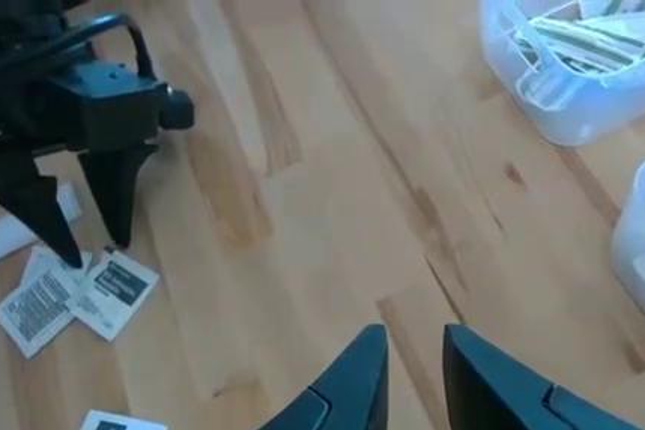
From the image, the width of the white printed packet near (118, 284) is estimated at 5.5cm.
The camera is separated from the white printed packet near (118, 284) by 35.5cm.
